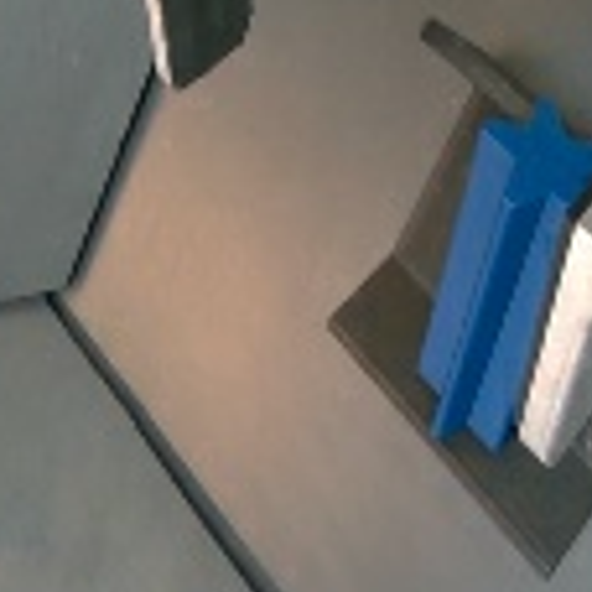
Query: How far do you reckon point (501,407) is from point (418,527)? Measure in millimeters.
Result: about 84 millimeters
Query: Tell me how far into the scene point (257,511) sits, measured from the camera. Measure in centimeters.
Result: about 41.7 centimeters
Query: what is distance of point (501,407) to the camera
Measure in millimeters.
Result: about 305 millimeters
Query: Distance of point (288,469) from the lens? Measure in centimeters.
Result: about 40.7 centimeters
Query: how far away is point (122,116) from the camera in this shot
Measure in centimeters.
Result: about 44.1 centimeters
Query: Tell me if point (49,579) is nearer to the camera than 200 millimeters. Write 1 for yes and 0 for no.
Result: 0
